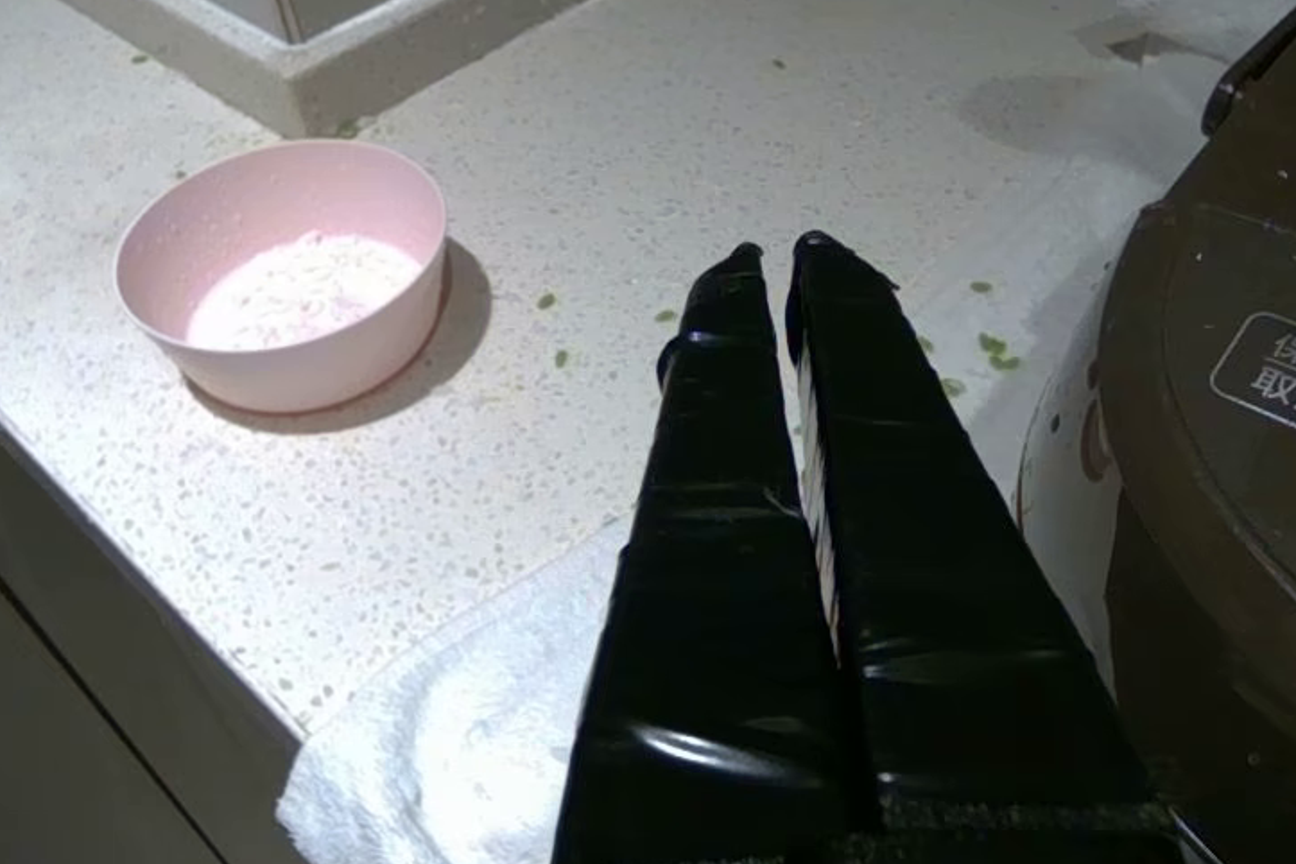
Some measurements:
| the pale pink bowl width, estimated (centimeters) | 12 |
